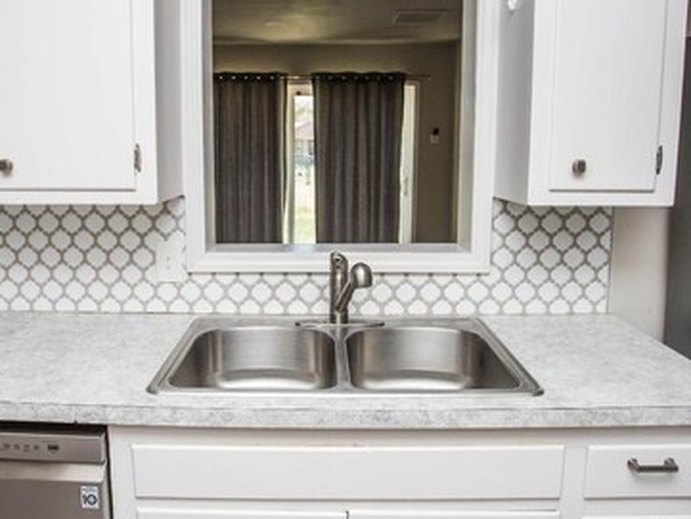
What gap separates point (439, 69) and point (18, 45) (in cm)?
489

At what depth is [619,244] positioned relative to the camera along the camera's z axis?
69.5 inches

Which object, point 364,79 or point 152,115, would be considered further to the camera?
point 364,79

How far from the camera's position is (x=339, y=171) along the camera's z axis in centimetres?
596

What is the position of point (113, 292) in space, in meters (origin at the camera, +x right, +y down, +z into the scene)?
(-0.70, 0.10, 1.70)

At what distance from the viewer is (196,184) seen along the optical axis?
5.47 ft

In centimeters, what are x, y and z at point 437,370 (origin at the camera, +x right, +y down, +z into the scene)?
(25, 31, 166)

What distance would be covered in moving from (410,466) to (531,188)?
0.71 m

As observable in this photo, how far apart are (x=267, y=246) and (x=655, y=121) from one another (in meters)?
1.09

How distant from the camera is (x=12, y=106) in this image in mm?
1328

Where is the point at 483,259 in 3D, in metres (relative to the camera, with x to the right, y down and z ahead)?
(0.40, 0.00, 1.74)

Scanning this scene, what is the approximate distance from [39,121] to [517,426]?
1.27 meters

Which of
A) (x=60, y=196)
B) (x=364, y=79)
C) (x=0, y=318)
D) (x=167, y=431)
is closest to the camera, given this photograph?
(x=167, y=431)

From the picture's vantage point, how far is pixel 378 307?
1.74 meters

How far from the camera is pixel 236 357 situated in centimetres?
164

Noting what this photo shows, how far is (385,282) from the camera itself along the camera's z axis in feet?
5.69

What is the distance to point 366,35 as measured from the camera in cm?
514

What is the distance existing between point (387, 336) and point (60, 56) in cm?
111

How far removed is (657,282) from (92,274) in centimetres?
168

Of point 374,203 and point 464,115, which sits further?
point 374,203

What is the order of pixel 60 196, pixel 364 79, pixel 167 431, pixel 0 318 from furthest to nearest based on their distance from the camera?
pixel 364 79
pixel 0 318
pixel 60 196
pixel 167 431

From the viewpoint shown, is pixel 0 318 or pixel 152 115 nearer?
pixel 152 115

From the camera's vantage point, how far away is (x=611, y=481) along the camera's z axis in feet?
4.00
